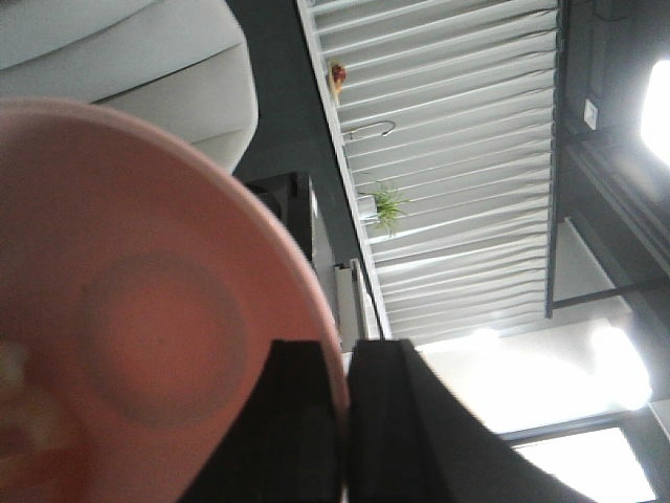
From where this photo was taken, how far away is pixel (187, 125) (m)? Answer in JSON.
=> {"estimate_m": 1.035}
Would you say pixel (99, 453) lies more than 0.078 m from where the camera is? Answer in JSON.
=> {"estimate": true}
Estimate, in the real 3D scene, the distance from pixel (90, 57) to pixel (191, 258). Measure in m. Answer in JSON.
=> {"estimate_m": 0.908}
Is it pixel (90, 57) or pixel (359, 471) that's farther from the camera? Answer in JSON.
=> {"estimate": "pixel (90, 57)"}
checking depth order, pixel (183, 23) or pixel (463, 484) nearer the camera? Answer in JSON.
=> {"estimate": "pixel (463, 484)"}
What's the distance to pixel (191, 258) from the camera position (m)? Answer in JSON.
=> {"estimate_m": 0.148}
